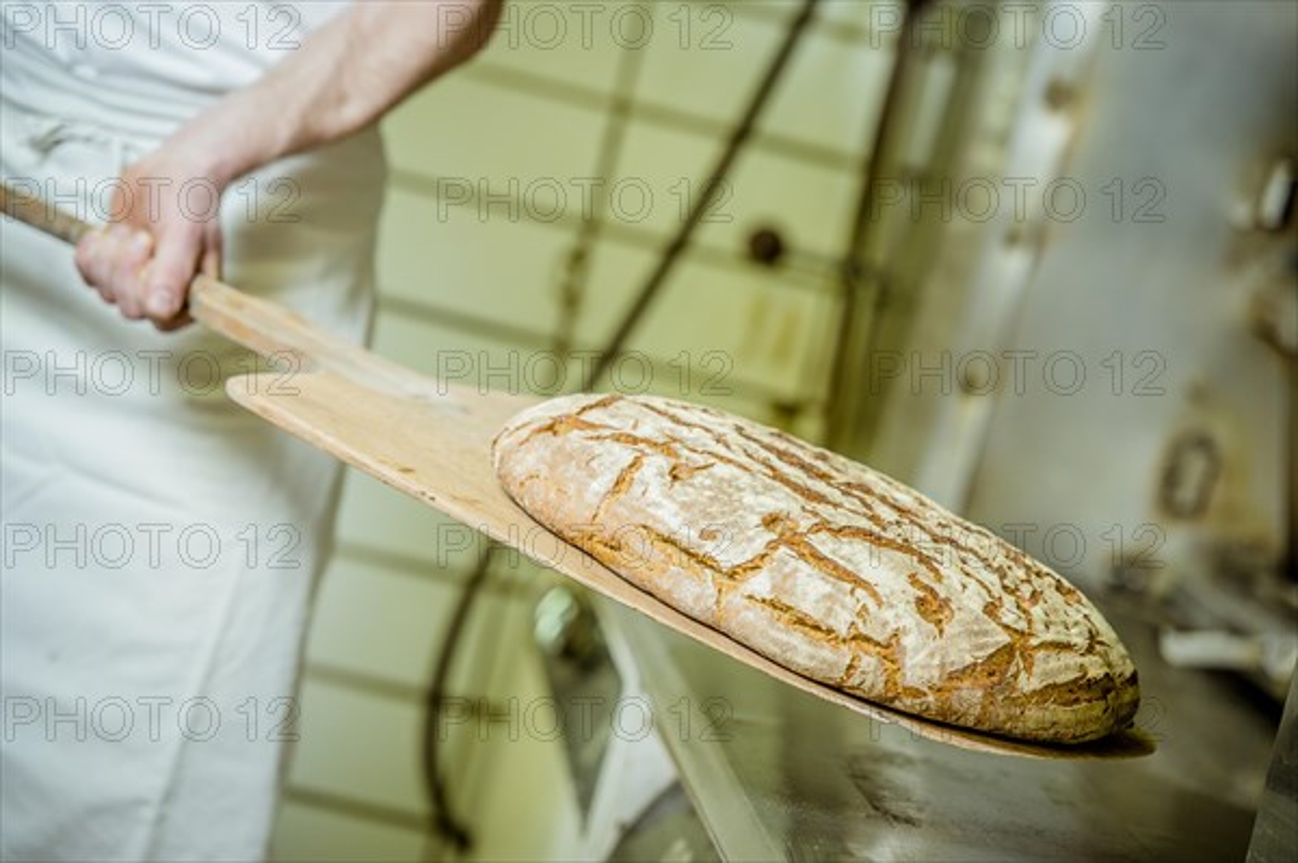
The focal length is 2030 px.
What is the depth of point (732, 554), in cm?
107.6
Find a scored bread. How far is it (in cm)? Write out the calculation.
Location: (818, 565)
Opposite edges: (507, 427), (1134, 704)
Apparent size = sqrt((1134 - 507)^2 + (704 - 427)^2) = 685 px
True size ≈ 36.9 cm
Distance from the camera = focal length * true size / apparent size = 2030 * 36.9 / 685 = 109.4 cm
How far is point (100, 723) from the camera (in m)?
1.392
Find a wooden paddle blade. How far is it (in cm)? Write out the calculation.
Location: (468, 492)
Opposite edges: (228, 381), (1149, 751)
Apparent size = sqrt((1149 - 228)^2 + (751 - 381)^2) = 993 px
True size ≈ 55.4 cm
Distance from the camera = focal length * true size / apparent size = 2030 * 55.4 / 993 = 113.3 cm
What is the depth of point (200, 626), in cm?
140.5
